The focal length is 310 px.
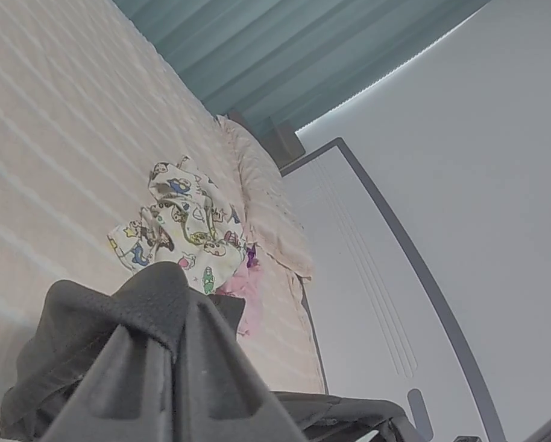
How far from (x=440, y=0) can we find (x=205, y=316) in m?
2.197

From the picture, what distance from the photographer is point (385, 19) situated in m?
1.571

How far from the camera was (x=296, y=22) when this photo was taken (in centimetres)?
147.7

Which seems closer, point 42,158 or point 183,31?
point 42,158

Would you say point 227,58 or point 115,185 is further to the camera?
point 227,58

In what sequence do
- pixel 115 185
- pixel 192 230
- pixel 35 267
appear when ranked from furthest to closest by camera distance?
pixel 192 230 → pixel 115 185 → pixel 35 267

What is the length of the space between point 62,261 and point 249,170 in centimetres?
90.5

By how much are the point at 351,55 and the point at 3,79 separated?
1.790 meters

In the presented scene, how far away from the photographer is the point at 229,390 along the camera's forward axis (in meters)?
0.068

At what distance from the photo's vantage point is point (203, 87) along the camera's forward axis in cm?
162.2

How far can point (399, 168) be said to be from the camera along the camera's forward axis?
139.6 cm

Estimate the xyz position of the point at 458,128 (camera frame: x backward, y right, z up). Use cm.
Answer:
(-133.1, 83.0, 35.1)

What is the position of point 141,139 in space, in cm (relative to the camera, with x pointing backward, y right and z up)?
(-67.7, -31.2, 18.6)

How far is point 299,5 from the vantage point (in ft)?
4.639

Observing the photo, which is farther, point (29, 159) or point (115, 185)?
point (115, 185)

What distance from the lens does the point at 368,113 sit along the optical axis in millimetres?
1695

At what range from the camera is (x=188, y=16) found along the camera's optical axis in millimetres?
1309

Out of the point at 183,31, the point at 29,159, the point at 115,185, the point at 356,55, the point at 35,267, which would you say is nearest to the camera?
the point at 35,267

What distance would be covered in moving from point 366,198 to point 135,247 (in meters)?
1.096

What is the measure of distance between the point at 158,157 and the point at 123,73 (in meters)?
0.289

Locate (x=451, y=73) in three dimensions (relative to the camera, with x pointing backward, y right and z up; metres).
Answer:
(-1.516, 0.978, 0.695)

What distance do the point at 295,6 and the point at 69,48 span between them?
4.218ft

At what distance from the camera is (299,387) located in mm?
908
